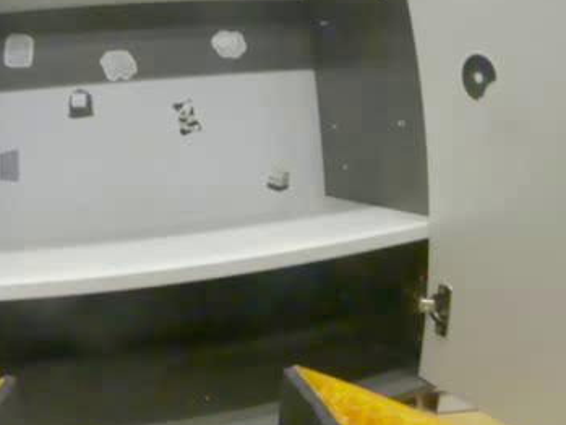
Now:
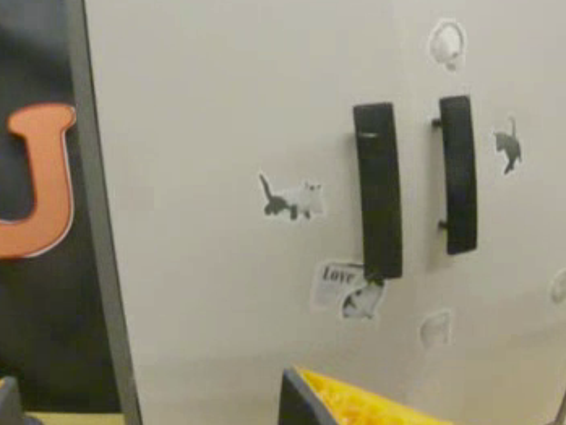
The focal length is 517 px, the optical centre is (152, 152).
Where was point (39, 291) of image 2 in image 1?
out of view
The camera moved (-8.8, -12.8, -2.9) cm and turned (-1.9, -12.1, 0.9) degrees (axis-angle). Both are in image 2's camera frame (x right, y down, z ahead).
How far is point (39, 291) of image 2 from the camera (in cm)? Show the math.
Match in image 1: out of view, so can't triangulate
Estimated depth ≈ 97.1 cm
